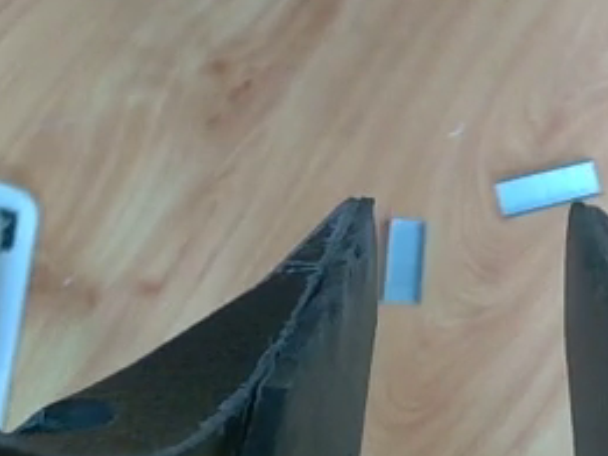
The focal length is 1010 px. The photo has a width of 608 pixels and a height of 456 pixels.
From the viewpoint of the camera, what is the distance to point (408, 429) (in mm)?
355

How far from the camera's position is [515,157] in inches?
13.71

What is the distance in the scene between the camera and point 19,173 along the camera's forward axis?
1.180 feet

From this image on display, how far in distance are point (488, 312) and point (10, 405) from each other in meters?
0.162

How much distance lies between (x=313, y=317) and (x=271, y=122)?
258mm

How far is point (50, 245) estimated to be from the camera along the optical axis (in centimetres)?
36.0

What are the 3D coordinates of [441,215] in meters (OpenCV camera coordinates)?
(0.048, -0.005, 0.351)

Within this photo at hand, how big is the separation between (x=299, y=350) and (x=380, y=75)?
26.7 centimetres

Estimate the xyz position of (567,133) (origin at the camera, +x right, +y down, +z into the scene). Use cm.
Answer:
(9.3, -3.3, 34.7)

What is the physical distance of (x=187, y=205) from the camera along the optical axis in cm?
35.7

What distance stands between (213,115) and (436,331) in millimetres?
107

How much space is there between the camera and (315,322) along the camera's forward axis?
99 mm

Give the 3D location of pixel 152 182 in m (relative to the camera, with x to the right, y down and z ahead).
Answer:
(-0.050, -0.016, 0.357)

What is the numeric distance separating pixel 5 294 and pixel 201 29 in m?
0.107

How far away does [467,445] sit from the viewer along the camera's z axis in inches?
13.95

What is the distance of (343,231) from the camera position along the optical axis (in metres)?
0.133

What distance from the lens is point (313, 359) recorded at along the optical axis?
0.300ft

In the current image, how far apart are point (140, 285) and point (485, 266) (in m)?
0.117
